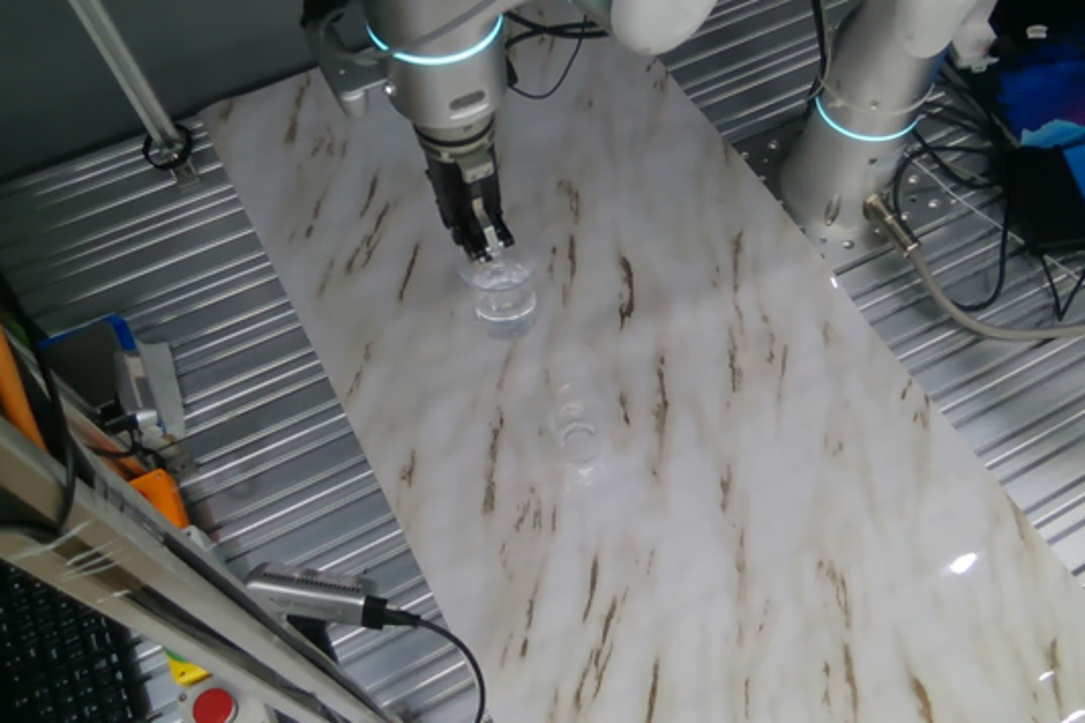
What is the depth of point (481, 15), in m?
0.670
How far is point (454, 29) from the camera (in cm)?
66.2
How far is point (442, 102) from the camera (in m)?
0.720
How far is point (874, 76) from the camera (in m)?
1.000
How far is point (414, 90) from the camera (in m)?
0.712
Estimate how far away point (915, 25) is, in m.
0.921
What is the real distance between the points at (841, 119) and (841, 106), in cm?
1.7
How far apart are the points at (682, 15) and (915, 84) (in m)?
0.460
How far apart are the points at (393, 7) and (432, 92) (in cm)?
8.0
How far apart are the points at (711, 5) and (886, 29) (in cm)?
35.6
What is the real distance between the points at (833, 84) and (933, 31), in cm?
13.4
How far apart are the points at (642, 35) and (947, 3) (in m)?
0.417
